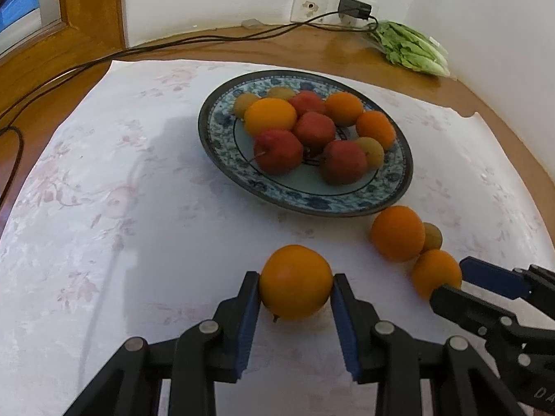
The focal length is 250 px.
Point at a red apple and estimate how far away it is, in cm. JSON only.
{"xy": [277, 148], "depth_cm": 15.0}
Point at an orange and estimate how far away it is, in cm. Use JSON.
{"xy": [295, 283], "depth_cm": 10.4}
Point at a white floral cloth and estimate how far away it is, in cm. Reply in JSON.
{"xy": [126, 237], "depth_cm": 12.8}
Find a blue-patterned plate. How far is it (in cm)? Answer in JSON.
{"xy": [300, 190], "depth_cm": 16.6}
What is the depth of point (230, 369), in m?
0.066
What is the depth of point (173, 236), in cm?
13.6
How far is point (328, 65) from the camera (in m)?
0.326
